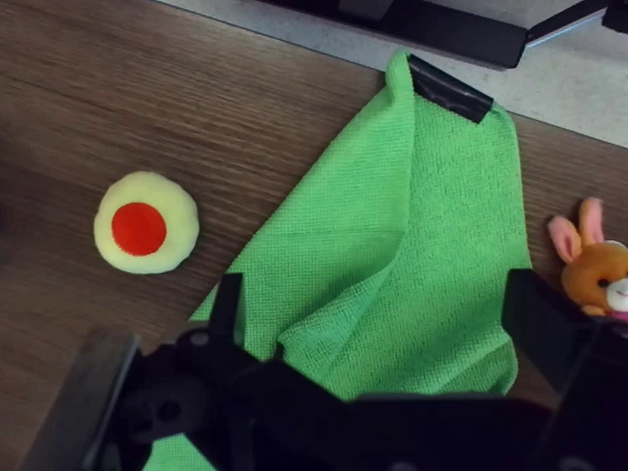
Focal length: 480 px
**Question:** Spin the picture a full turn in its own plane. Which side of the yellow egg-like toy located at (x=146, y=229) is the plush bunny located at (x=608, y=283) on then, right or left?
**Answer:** right

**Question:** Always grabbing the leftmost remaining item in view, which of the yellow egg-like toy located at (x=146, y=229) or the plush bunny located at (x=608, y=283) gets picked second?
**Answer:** the plush bunny

